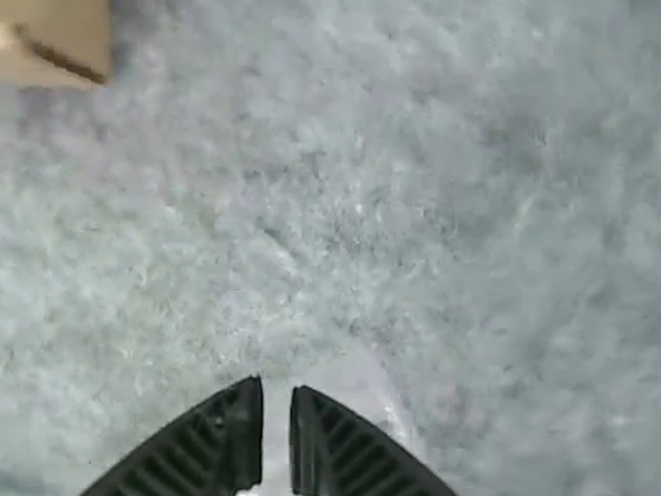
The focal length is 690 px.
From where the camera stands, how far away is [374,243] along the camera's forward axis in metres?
0.187

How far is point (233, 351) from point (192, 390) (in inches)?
0.64

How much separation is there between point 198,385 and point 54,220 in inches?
2.31

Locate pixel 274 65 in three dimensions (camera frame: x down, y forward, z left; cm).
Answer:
(-4.7, 18.3, 1.5)

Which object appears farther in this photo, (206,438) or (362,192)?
(362,192)

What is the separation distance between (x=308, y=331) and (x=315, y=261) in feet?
0.063

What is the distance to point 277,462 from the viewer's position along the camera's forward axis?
19.3 centimetres

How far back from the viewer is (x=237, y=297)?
0.619ft

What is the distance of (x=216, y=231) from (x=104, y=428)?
64 mm

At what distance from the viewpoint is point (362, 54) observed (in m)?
0.182

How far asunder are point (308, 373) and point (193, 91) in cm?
8.1

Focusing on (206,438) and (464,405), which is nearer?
(206,438)

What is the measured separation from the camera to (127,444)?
0.193 m

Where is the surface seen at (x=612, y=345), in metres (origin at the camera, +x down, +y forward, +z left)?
(0.026, 0.188, -0.076)

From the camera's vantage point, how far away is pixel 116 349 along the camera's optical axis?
190 millimetres

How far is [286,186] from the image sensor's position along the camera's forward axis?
18.6 centimetres

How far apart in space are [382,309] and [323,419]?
0.223 ft

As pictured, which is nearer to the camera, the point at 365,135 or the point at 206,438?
the point at 206,438

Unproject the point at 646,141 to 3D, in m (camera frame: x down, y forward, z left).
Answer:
(-0.027, 0.183, -0.082)

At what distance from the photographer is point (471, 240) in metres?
0.186

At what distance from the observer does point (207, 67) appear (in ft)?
0.600
